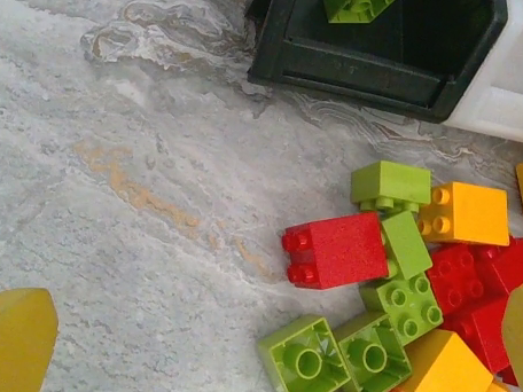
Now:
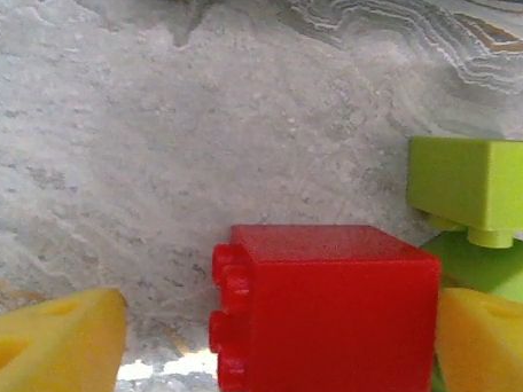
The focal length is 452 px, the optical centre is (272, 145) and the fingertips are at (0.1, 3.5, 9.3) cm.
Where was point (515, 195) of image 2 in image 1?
[391, 181]
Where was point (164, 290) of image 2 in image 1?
[239, 223]
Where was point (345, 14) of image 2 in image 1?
[324, 115]
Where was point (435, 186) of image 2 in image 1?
[362, 185]
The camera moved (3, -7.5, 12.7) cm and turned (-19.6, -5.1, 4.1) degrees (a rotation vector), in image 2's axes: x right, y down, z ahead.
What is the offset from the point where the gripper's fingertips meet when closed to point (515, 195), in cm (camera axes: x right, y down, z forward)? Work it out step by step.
In image 1: (391, 181)
Lens distortion: small
Corrected for the turn = (391, 181) rotated by (19.6, 5.1, -4.1) degrees = (437, 11)
Disparity in y = 11 - 195 = -184 px
Pixels from centre = 11 - 145 = -134 px
Depth = (focal length * move down - pixels from centre * move ahead) / disparity = (452 * (-7.5) - (-134) * 12.7) / (-184) = (-3390 - (-1701.8)) / (-184) = -1688.2 / (-184) = 9.2 cm
Right of the camera = (x - centre x) * depth / focal length = (515 - 272) * 9.2 / 452 = 4.9 cm
Down from the camera = (y - centre y) * depth / focal length = (195 - 145) * 9.2 / 452 = 1.0 cm
From the fingertips = (right, down, depth) - fingertips = (4.9, 1.0, 9.2) - (0.1, 3.5, 9.3) = (4.8, -2.5, -0.1) cm
Between the fingers? no
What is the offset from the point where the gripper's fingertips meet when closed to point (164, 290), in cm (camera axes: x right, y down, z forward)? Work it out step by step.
In image 1: (239, 223)
Lens distortion: small
Corrected for the turn = (239, 223) rotated by (19.6, 5.1, -4.1) degrees = (280, 68)
Disparity in y = 68 - 290 = -222 px
Pixels from centre = 68 - 145 = -77 px
Depth = (focal length * move down - pixels from centre * move ahead) / disparity = (452 * (-7.5) - (-77) * 12.7) / (-222) = (-3390 - (-977.9)) / (-222) = -2412.1 / (-222) = 10.9 cm
Right of the camera = (x - centre x) * depth / focal length = (164 - 272) * 10.9 / 452 = -2.6 cm
Down from the camera = (y - centre y) * depth / focal length = (290 - 145) * 10.9 / 452 = 3.5 cm
From the fingertips = (right, down, depth) - fingertips = (-2.6, 3.5, 10.9) - (0.1, 3.5, 9.3) = (-2.7, 0.0, 1.6) cm
Between the fingers? maybe
